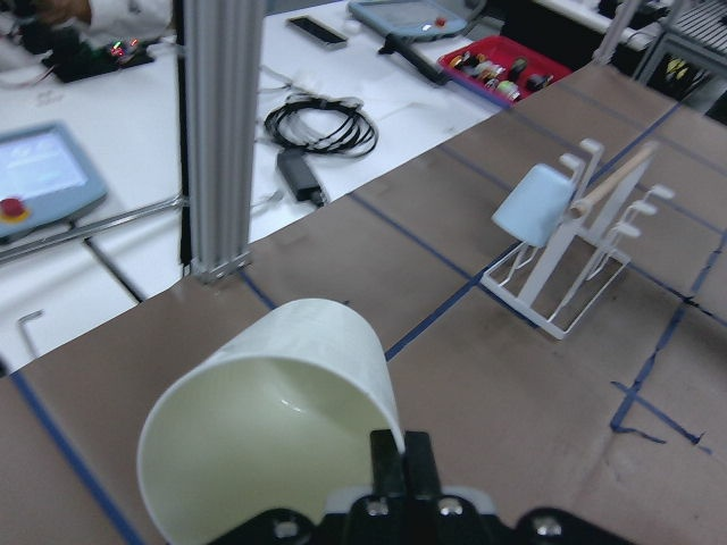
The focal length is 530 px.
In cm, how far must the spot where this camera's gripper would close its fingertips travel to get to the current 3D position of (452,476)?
39.7

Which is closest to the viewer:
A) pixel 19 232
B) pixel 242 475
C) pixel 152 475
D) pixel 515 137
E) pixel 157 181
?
pixel 152 475

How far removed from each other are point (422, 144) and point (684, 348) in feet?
2.07

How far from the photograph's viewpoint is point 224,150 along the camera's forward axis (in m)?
0.51

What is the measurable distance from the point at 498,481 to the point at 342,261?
33.3 centimetres

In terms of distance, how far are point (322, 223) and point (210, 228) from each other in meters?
0.23

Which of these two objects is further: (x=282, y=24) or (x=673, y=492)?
(x=282, y=24)

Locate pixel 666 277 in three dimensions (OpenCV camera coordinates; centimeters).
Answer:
(46.4, 0.5, 81.5)

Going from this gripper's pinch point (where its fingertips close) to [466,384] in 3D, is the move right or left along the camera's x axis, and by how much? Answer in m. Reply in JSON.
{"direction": "right", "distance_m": 0.103}

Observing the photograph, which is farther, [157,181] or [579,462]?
[157,181]

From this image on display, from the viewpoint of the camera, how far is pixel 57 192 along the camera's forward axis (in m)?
0.77

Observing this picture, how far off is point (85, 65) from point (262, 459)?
1.10 meters

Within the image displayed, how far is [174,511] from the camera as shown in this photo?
157 mm

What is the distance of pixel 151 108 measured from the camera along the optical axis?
1022 millimetres

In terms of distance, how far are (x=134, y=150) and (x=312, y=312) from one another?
2.806 feet

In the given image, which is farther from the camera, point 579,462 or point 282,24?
point 282,24

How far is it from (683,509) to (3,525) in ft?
2.08

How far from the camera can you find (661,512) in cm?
53.6

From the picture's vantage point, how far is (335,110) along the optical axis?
3.711ft

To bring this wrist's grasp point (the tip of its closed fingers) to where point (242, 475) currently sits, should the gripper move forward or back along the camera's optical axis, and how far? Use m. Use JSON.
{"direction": "forward", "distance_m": 0.026}

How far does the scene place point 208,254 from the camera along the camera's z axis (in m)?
0.58

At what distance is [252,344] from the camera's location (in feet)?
0.52

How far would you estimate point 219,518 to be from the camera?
169 mm

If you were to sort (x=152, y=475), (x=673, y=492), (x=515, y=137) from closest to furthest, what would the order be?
1. (x=152, y=475)
2. (x=673, y=492)
3. (x=515, y=137)

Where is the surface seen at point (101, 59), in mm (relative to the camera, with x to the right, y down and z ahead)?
(-535, -435, 1062)

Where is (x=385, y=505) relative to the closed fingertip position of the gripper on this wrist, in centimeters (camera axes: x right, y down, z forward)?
(-0.8, -0.8, -4.7)

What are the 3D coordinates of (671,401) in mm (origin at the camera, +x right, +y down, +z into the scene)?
(374, 155, 644)
